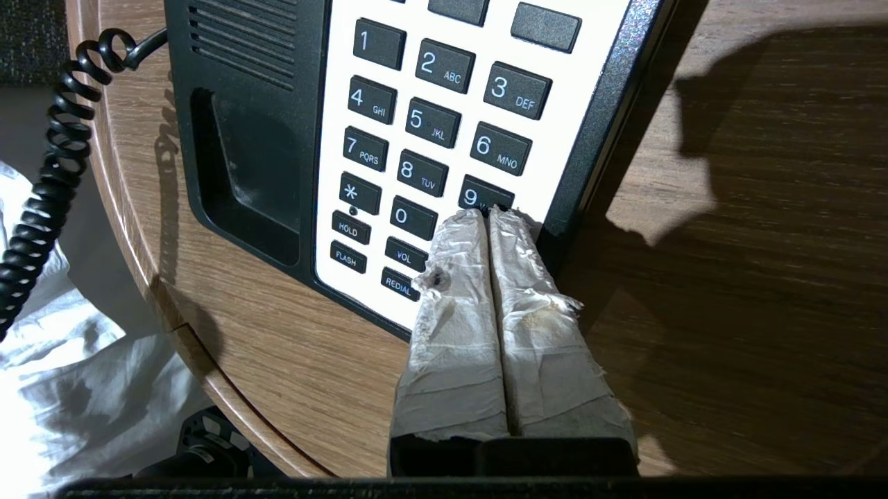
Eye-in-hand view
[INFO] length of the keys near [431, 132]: 1.4 centimeters
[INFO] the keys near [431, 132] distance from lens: 11.9 centimeters
